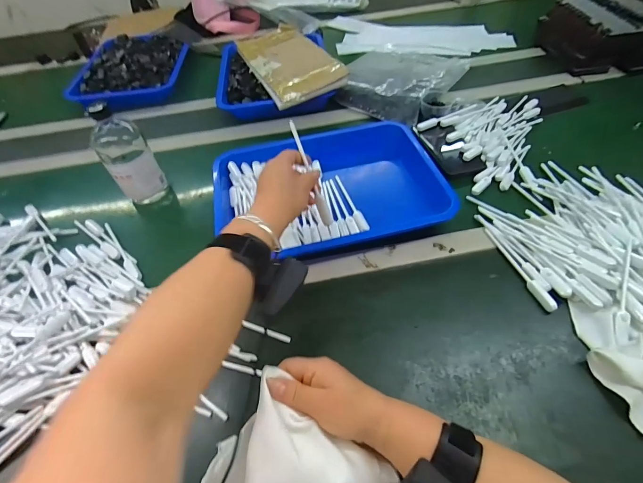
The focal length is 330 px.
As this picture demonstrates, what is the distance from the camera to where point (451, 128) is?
0.68 metres

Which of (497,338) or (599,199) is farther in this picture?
(599,199)

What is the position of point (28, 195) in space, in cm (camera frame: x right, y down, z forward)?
(-58.0, -9.2, 66.1)

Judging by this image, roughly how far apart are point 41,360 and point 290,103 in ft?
1.87

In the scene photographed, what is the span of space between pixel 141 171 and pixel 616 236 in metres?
0.72

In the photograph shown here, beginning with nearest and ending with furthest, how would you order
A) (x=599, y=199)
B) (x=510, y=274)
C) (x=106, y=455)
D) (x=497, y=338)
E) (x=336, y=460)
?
1. (x=106, y=455)
2. (x=336, y=460)
3. (x=497, y=338)
4. (x=510, y=274)
5. (x=599, y=199)

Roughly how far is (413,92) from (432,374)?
0.58 metres

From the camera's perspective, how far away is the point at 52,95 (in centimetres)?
100.8

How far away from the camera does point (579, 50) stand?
75.6 cm

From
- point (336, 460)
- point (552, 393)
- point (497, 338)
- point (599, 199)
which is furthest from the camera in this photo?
point (599, 199)

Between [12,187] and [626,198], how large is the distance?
3.489 feet

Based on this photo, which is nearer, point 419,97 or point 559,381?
point 559,381

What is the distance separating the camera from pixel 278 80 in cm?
71.5

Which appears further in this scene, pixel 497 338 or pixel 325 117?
pixel 325 117

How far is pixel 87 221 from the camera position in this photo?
1.892 ft

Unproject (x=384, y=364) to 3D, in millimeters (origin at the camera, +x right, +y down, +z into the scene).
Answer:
(77, 148, 404)

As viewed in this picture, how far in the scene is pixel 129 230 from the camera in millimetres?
579

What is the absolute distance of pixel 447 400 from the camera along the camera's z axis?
36.9 cm

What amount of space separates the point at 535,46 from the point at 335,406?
1.05m

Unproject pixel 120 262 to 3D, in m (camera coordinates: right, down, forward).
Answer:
(-0.308, 0.033, 0.513)

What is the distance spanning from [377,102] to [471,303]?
48.1cm

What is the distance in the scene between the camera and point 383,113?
0.72 m

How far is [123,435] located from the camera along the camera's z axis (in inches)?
8.28
